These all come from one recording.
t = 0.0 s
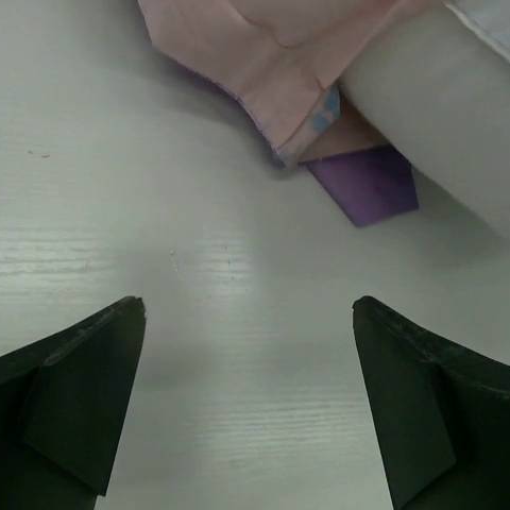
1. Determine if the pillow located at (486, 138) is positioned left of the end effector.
no
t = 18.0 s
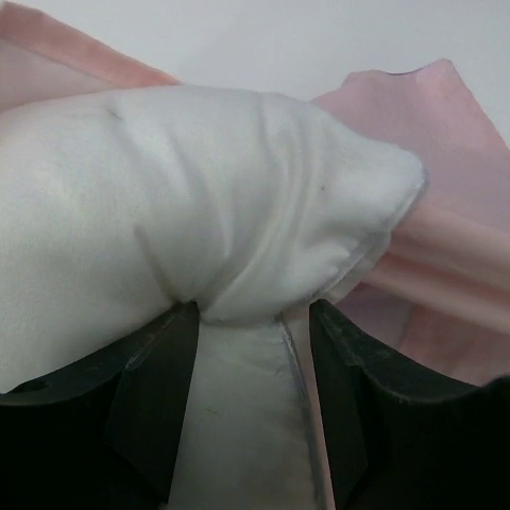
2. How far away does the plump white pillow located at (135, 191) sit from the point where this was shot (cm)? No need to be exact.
The plump white pillow located at (135, 191) has a depth from the camera of 11 cm.
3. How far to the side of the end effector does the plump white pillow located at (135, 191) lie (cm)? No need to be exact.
The lateral offset of the plump white pillow located at (135, 191) from the gripper fingertips is 3 cm left.
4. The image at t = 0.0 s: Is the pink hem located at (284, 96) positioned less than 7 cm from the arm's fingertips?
no
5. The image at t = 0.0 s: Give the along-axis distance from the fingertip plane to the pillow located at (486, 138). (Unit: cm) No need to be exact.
In the gripper's forward direction, the gap from the tips to the pillow located at (486, 138) measures 7 cm.
